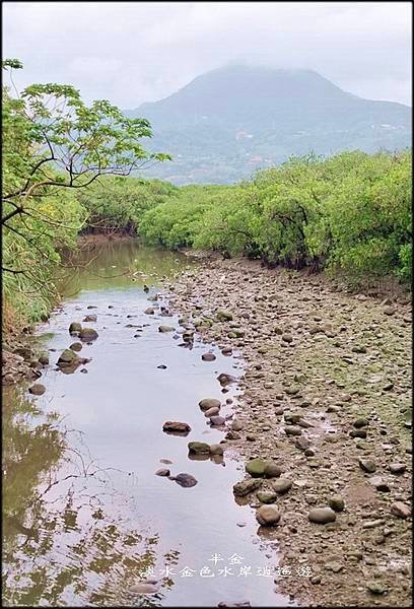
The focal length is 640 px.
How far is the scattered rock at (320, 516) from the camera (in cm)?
829.3
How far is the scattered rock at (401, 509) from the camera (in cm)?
815.6
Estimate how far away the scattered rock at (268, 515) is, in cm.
850.8
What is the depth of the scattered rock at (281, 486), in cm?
921.9
